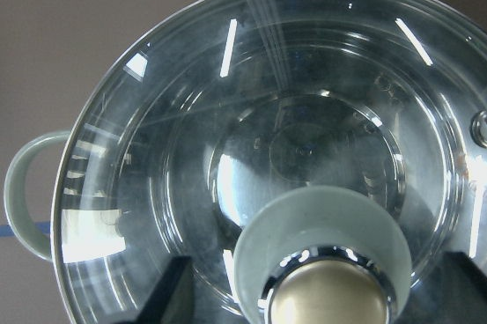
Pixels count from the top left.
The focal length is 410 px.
[request] How far is it from the fingertips to the beige-gold knob @ <326, 290> in cm?
[reply] The gap is 3.2 centimetres.
